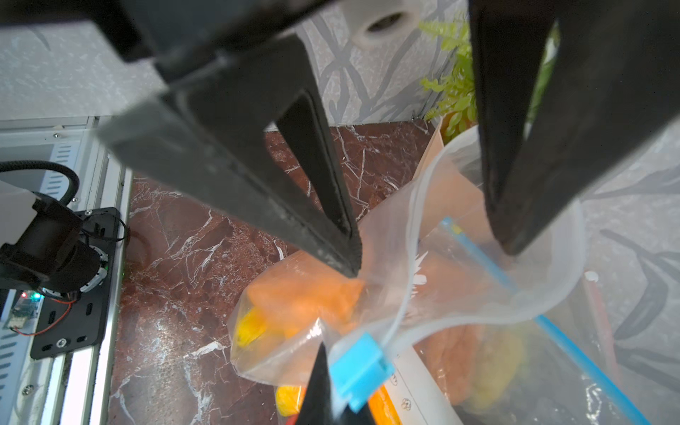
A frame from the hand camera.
Input: Check the photo: how much farther is point (208, 333) than point (498, 233) (inches)? Answer in JSON.
Output: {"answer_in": 10.5}
Input: What depth would a depth sensor at the camera report for point (250, 277) (inches)? Answer in JSON.
Output: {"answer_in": 15.4}
Input: Estimate the distance between the camera and point (548, 213). Give it in inches. Answer in JSON.
Output: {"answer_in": 2.3}
Input: Tell me the distance between point (208, 333) and point (498, 233). Give it in inches. Answer in JSON.
Output: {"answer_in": 15.2}
Input: Find the depth of point (144, 271). Give it in inches. Answer in JSON.
Output: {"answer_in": 14.6}
Input: distance camera point (351, 134)
Give it in inches. Answer in JSON.
Output: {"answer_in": 23.3}
Input: Estimate how far from the lens point (193, 377) is. Give it in inches. Answer in JSON.
Output: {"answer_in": 12.5}
